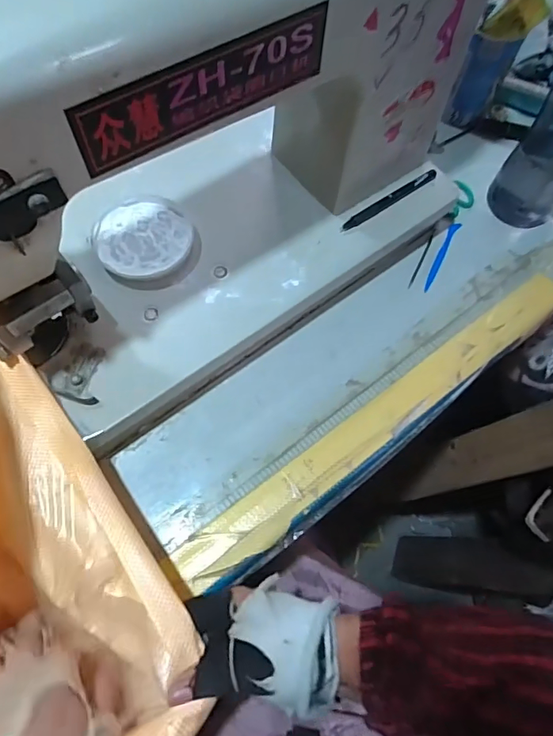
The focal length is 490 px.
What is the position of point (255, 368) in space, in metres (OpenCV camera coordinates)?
(-0.020, 0.000, 0.474)

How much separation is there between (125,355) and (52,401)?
0.222 ft

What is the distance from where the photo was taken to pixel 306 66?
307mm

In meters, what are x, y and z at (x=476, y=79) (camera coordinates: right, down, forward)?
(0.232, -0.336, 0.565)

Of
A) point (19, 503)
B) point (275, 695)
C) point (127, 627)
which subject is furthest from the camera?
point (19, 503)

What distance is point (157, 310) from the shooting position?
1.418 feet

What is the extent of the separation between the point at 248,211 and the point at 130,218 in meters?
0.114

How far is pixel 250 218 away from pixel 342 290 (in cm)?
11.9

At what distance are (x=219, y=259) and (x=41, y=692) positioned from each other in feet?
1.137

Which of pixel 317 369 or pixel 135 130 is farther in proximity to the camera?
pixel 317 369

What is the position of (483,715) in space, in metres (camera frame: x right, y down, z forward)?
(0.119, 0.200, 0.279)

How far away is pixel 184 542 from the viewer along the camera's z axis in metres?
0.408

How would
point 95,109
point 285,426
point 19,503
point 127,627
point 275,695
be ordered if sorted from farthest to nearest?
point 285,426, point 19,503, point 127,627, point 275,695, point 95,109

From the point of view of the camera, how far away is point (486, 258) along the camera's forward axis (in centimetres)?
54.0

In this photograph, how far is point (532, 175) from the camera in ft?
1.697

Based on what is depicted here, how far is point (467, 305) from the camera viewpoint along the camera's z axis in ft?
1.685

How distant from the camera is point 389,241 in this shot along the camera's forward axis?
0.474 metres

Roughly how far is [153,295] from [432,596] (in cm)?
104.8

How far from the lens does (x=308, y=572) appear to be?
529 millimetres

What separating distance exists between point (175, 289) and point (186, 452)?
0.488ft

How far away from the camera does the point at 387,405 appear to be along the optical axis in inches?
18.19

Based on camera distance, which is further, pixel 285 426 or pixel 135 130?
pixel 285 426
